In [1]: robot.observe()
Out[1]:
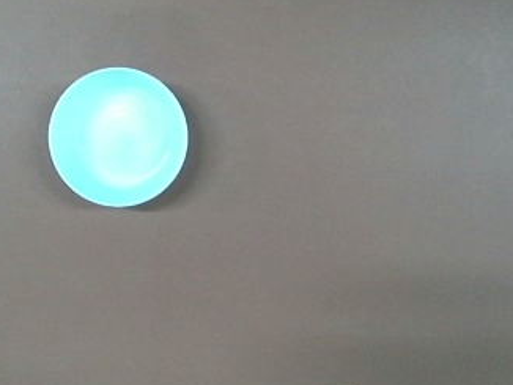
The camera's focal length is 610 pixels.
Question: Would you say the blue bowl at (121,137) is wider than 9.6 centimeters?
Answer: Yep.

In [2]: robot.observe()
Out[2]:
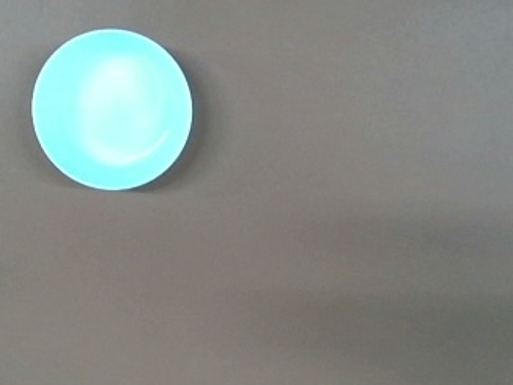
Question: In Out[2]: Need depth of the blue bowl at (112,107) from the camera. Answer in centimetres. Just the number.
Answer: 49.3

